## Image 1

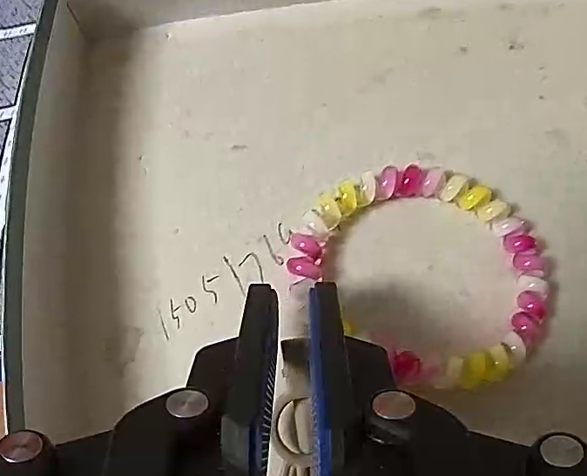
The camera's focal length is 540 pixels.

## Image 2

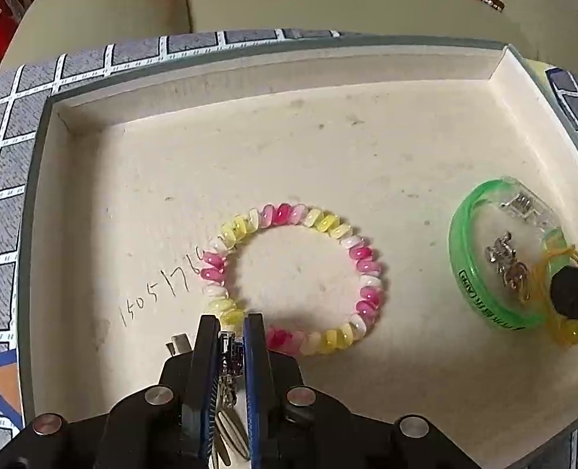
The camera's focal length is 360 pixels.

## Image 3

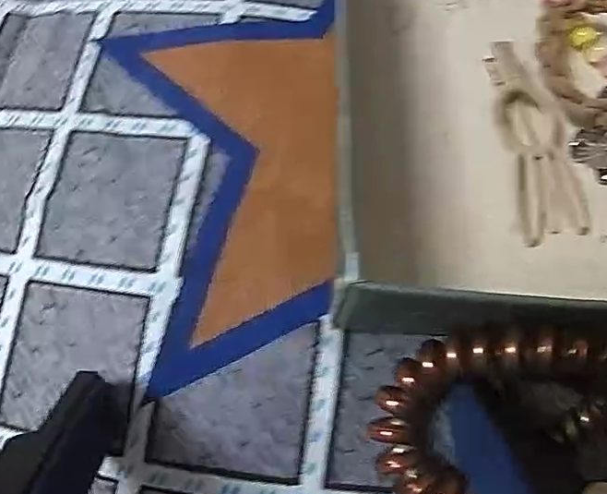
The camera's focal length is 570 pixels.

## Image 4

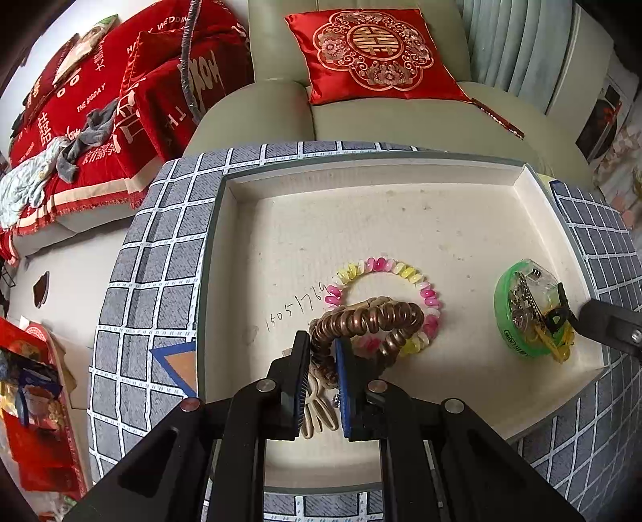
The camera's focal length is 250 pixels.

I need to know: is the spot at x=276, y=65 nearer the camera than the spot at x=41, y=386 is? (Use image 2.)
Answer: nope
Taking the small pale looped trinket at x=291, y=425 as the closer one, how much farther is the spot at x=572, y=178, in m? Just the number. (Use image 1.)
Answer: 0.021
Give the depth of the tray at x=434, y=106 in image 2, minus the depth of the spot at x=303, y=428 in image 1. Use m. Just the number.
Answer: 0.065
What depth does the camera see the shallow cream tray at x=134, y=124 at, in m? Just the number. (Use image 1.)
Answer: 0.168
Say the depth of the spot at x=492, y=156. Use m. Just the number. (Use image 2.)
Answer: 0.188
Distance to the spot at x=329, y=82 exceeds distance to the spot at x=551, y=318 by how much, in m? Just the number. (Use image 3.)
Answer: 0.051
